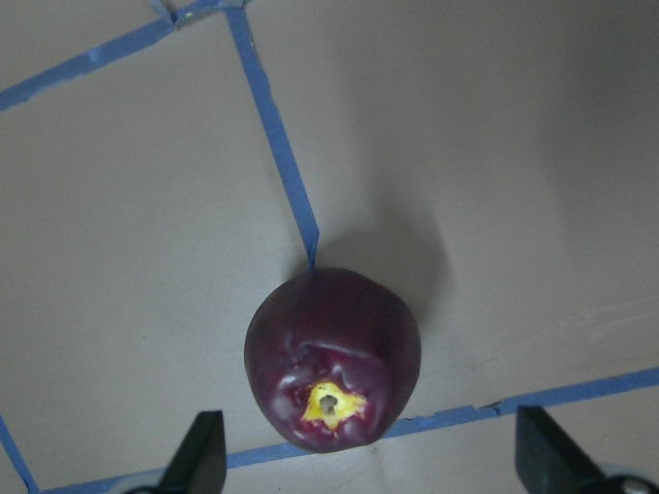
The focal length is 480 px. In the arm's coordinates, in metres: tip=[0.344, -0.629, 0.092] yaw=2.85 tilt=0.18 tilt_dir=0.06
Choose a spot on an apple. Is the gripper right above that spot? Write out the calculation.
Apple: pixel (333, 342)
Where the gripper would land: (374, 379)
Offset right in the image ≈ -0.016 m
Offset up in the image ≈ 0.014 m
Image right, in the arm's axes = (cos(yaw), sin(yaw)) = (cos(2.85), sin(2.85)) = (-0.958, 0.287)
Image up, in the arm's axes = (-sin(yaw), cos(yaw)) = (-0.287, -0.958)
Move = offset right · image right + offset up · image up = -0.016 · (-0.958, 0.287) + 0.014 · (-0.287, -0.958) = (0.011, -0.018) m
Goal = tip + move = (0.344, -0.629) + (0.011, -0.018) = (0.355, -0.647) m
Distance to move = √(0.011² + (-0.018)²) = 0.021 m
Lined up (within 0.02 m)? 0.021 ≥ 0.02, so no
